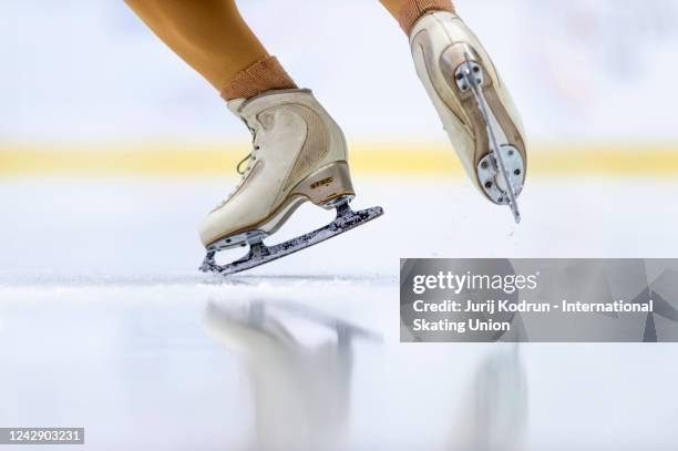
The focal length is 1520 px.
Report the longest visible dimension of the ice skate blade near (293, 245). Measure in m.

0.25

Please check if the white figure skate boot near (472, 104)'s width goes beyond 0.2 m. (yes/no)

no

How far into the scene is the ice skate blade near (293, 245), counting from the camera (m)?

2.00

